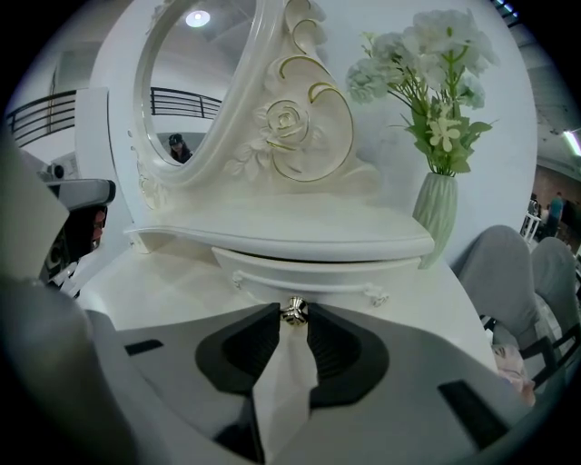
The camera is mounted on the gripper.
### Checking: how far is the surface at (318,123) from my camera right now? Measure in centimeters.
14.3

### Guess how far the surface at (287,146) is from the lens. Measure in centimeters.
15.8

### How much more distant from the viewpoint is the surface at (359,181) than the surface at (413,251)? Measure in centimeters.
9.4

